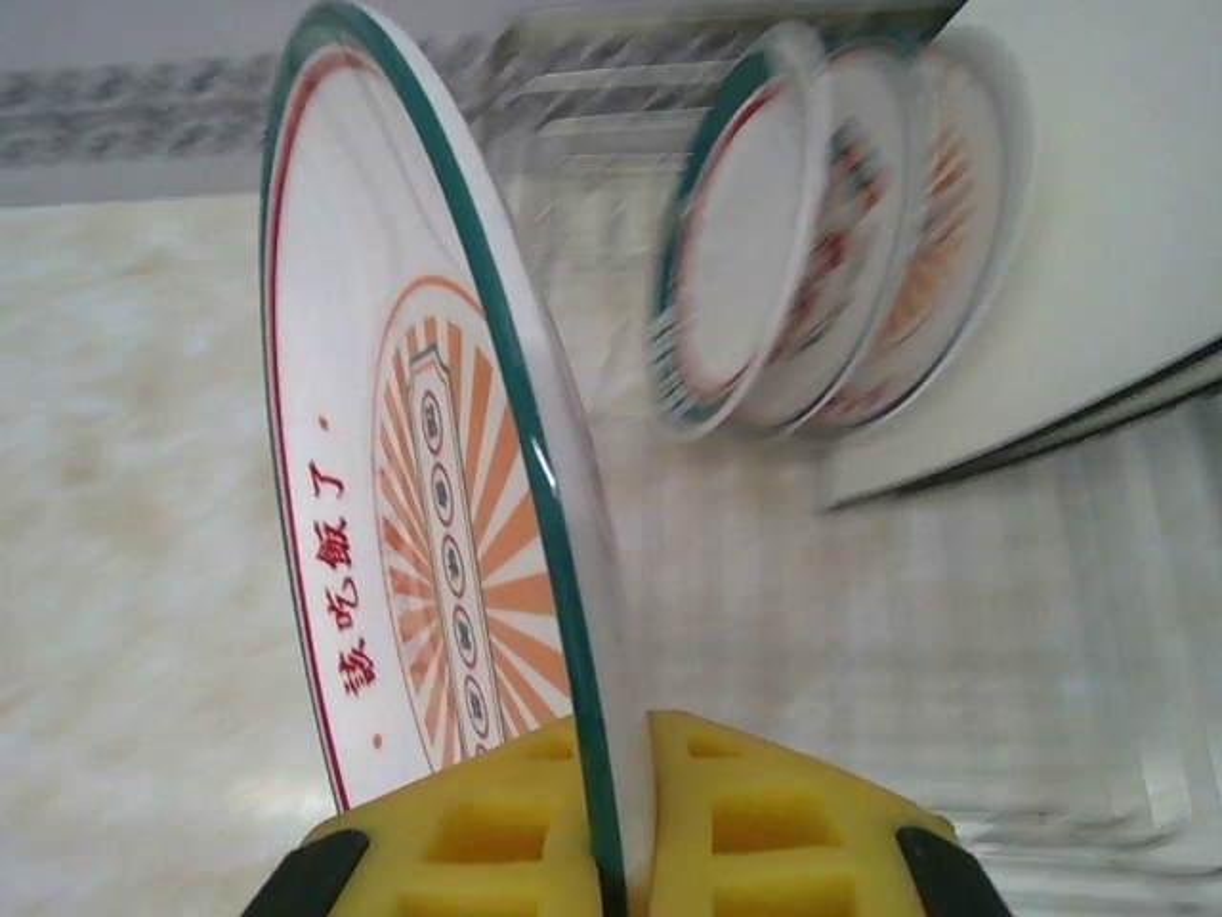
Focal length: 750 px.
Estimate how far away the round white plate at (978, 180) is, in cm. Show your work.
Actual size: about 16.0 cm
Edge pixels: (888, 415), (997, 42)
Size in the image = sqrt((997 - 888)^2 + (415 - 42)^2) = 389 px
Depth = focal length * actual size / size in the image = 750 * 16.0 / 389 = 30.8 cm
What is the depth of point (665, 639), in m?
0.387
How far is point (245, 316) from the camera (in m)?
0.484
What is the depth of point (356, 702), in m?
0.216
